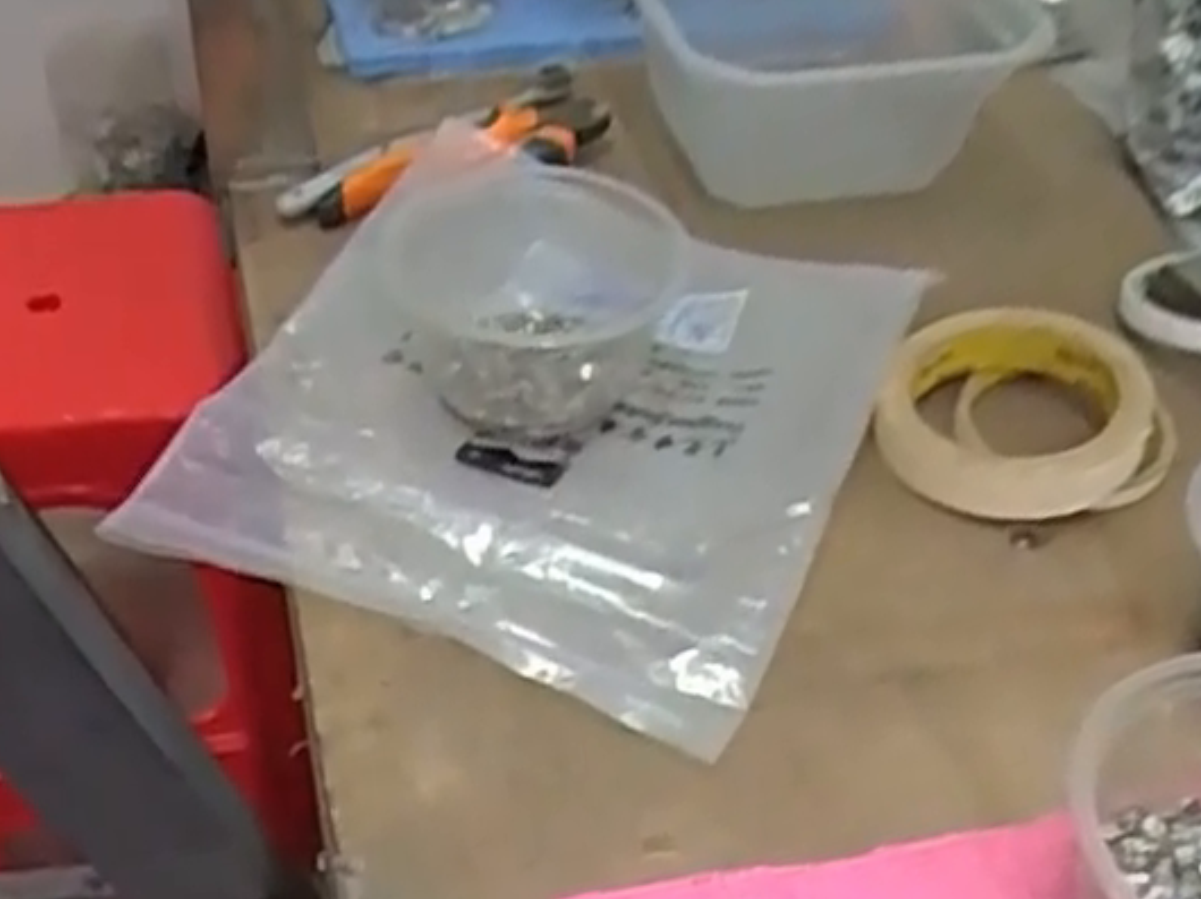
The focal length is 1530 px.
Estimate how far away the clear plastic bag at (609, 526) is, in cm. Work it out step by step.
Edges: (201, 405), (788, 625)
True span ≈ 24.0 cm
Span in the image = √((788 − 201)² + (625 − 405)²) = 627 px
Depth = focal length × true span / span in the image = 1530 × 24.0 / 627 = 58.6 cm
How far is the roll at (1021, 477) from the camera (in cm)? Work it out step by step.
Edges: (873, 432), (1173, 432)
True span ≈ 11.5 cm
Span in the image = 1173 − 873 = 300 px
Depth = focal length × true span / span in the image = 1530 × 11.5 / 300 = 58.6 cm
